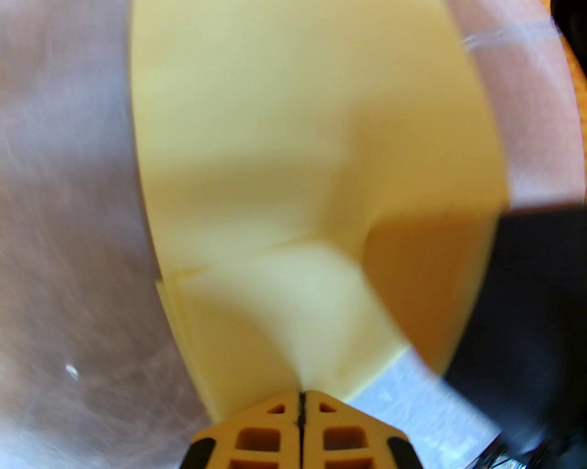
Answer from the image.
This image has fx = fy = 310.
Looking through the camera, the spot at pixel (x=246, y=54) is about 2.7 in away.
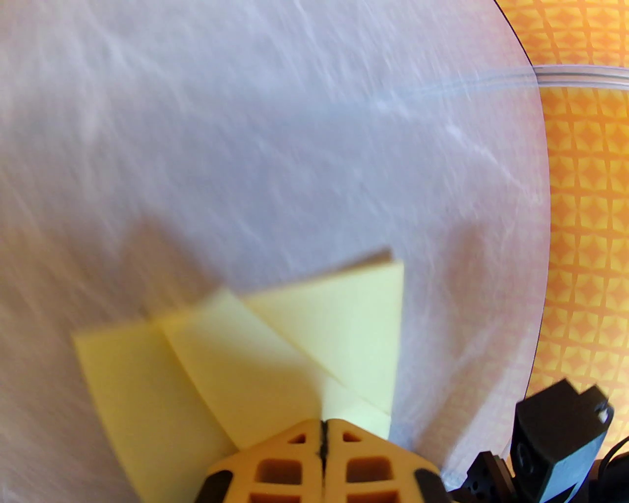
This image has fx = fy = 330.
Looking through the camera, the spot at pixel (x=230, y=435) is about 2.9 in away.
